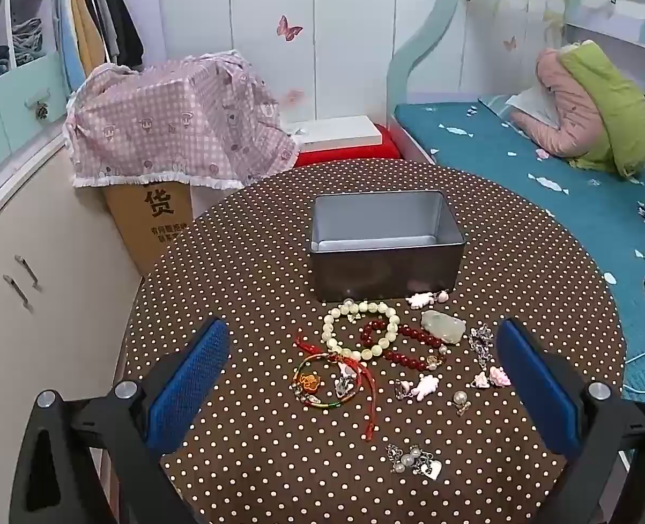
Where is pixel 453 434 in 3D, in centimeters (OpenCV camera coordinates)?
(9.6, 13.8, 21.7)

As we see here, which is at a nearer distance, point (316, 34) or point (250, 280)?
point (250, 280)

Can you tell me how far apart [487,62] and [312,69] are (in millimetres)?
969

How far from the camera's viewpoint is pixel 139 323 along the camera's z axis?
12.71 inches

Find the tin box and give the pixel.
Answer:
(385,246)

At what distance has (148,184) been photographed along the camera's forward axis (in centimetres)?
96.3

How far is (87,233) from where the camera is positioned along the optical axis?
88.7 cm

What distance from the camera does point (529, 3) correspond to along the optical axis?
3.652 feet

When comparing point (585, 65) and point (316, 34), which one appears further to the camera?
point (316, 34)

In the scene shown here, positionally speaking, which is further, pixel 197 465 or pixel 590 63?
pixel 590 63

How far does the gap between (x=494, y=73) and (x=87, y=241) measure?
81.79 inches

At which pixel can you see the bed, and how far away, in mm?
(551, 181), 956 mm

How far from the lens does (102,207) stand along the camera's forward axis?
974 millimetres

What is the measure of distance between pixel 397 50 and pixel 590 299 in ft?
5.045

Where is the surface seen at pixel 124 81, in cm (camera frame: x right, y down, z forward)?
(-80.0, -66.1, 96.4)

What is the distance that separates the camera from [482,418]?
0.221m

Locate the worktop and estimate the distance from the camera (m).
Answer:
(256,257), 0.389 m

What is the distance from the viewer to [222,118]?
108.6 cm

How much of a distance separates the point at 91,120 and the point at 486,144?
148.7 centimetres

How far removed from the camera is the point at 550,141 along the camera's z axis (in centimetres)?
107.3

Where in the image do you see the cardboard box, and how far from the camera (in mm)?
[155,214], 1049 mm
